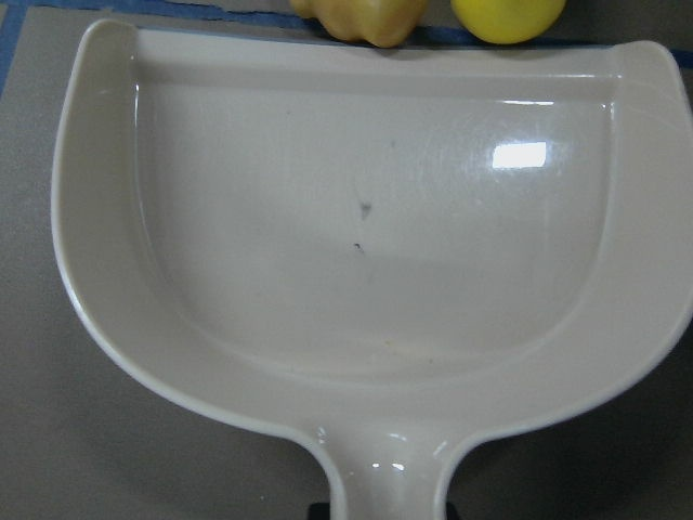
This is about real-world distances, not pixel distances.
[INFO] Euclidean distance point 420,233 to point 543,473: 10.7cm
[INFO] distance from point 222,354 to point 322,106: 11.7cm
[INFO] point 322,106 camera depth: 22.8cm
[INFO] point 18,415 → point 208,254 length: 9.7cm
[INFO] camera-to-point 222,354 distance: 19.8cm
